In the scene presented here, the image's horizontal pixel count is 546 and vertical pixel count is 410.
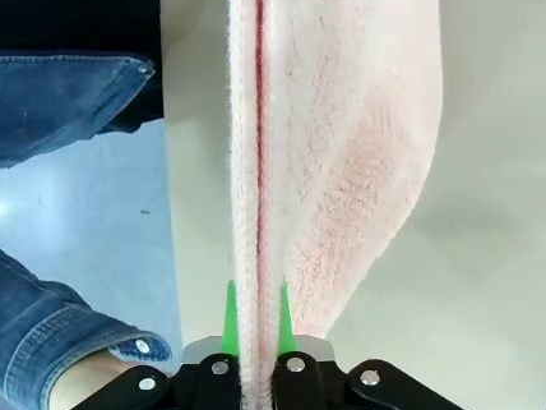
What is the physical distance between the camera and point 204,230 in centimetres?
65.5

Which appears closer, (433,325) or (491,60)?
(491,60)

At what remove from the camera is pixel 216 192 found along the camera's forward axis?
2.058ft

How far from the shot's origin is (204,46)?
0.563 m

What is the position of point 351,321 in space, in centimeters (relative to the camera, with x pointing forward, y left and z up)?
(62.2, -10.9, -16.1)

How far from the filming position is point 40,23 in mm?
388

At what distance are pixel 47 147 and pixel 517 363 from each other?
66.9 cm

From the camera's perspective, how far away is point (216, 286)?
0.682 m

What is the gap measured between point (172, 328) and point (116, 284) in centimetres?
33.2

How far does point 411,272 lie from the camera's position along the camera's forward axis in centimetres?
56.9

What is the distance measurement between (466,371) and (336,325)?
0.662ft

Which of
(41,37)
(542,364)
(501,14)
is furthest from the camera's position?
(542,364)

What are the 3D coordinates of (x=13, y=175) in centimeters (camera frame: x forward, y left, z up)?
(207.0, 130.2, 13.7)

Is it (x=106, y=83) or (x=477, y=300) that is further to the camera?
(x=477, y=300)

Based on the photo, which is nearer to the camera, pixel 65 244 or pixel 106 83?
pixel 106 83

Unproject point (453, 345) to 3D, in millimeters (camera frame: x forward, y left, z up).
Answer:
(584, -247, -194)

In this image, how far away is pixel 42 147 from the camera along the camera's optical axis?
18.71 inches

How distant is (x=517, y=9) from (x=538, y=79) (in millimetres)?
81

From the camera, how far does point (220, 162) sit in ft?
2.002

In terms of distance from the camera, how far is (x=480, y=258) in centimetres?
53.2

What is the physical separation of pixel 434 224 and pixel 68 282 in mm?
2069

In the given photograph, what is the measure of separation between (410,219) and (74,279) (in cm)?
198.9

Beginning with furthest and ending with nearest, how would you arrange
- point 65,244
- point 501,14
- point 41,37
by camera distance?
point 65,244
point 501,14
point 41,37
